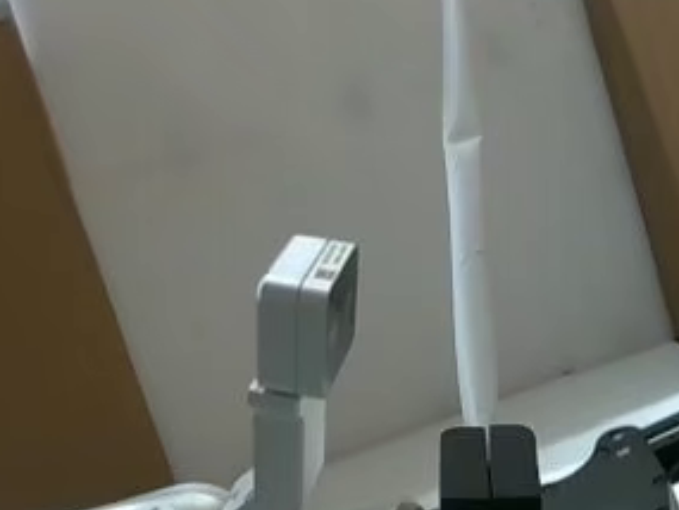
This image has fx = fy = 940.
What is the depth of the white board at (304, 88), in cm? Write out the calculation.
Real size ≈ 52.8 cm
Opposite edges: (64, 154), (582, 14)
Size in the image = √((582 − 64)² + (154 − 14)²) = 537 px
Distance = focal length × real size / size in the image = 940 × 52.8 / 537 = 92.4 cm
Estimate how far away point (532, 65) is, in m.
0.962
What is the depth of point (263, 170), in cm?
90.6
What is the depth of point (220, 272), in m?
0.904
